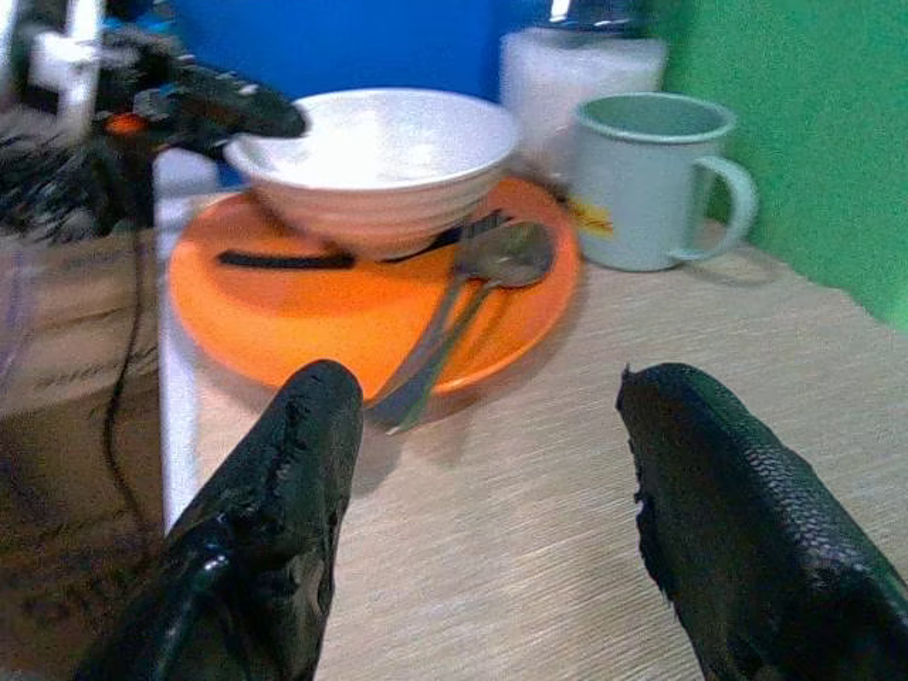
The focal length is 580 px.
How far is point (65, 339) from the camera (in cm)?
57.3
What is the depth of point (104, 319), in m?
0.595
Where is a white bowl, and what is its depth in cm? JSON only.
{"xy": [392, 163], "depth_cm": 38.3}
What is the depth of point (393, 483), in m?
0.218
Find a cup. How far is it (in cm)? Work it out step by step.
Position in the image: (647, 155)
Opposite edges: (571, 181), (752, 181)
Size in pixels = 752 - 571 = 181 px
True size ≈ 9.3 cm
Depth = focal length * true size / size in pixels = 580 * 9.3 / 181 = 29.8 cm
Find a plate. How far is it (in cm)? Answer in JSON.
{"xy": [266, 322], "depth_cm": 28.4}
